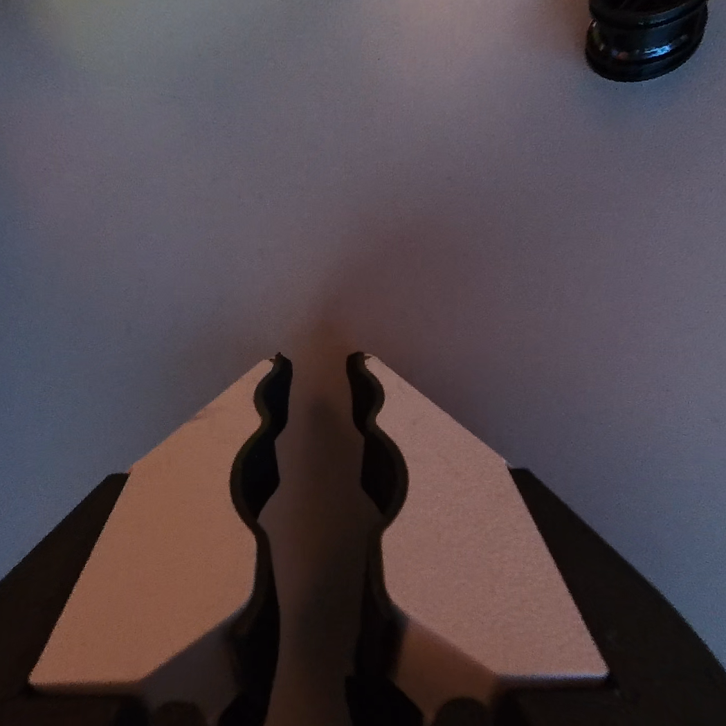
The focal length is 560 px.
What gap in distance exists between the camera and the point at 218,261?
196 millimetres

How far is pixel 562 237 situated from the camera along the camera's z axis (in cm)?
16.0

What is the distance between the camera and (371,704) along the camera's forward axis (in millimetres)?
124

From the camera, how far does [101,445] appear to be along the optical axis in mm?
179

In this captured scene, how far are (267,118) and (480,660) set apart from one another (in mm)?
205

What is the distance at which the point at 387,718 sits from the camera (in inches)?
4.82

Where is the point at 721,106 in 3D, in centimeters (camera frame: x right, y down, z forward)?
(9.4, -6.7, 16.2)

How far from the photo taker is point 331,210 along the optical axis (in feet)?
0.621

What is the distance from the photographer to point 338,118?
205mm

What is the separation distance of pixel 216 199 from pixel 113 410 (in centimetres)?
8.5

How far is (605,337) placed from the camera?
0.145 m

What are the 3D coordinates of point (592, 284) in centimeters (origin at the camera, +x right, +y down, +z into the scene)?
(5.9, -1.9, 15.2)

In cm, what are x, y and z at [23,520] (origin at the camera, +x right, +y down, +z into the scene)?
(-11.5, 5.4, 17.6)

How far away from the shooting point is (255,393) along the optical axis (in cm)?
11.4
